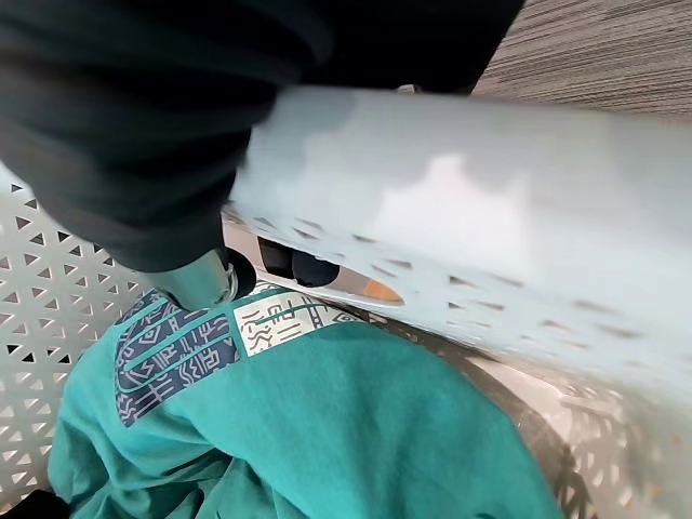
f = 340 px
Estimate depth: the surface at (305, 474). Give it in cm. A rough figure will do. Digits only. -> 13
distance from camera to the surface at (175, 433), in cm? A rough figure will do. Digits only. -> 15
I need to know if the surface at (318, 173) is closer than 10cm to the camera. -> yes
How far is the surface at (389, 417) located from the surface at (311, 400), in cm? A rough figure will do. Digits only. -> 3
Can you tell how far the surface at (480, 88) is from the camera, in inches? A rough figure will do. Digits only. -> 32
